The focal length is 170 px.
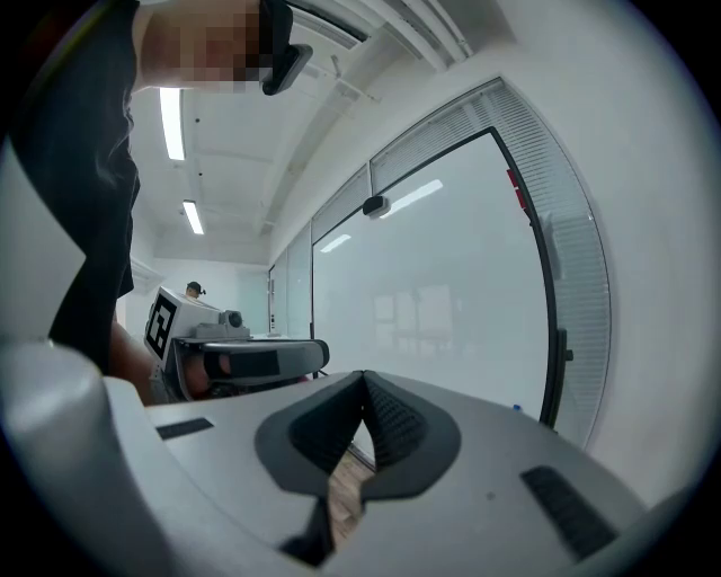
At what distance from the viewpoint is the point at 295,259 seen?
2.54 m

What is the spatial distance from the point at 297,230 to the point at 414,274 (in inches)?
92.60

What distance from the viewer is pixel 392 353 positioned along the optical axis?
60.2 cm

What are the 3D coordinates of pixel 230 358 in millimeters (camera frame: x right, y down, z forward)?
(-97, 54, 101)

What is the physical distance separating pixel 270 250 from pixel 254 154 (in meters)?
2.54

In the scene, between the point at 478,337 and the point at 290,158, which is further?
the point at 290,158

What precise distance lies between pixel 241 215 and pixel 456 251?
450.9cm

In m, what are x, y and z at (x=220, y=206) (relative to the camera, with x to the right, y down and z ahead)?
(-3.052, -1.693, 2.828)

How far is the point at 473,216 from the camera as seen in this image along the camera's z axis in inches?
15.52

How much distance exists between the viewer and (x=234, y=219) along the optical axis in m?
3.39

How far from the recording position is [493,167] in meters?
0.33

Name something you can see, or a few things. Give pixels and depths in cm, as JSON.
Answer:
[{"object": "whiteboard", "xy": [451, 282], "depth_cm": 44.6}]

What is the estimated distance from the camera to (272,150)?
6.399 ft

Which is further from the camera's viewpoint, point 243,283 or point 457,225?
point 243,283

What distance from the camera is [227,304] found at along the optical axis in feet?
11.86

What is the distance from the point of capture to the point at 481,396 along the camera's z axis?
0.35m

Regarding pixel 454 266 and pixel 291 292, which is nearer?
pixel 454 266

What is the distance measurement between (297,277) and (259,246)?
2778 millimetres
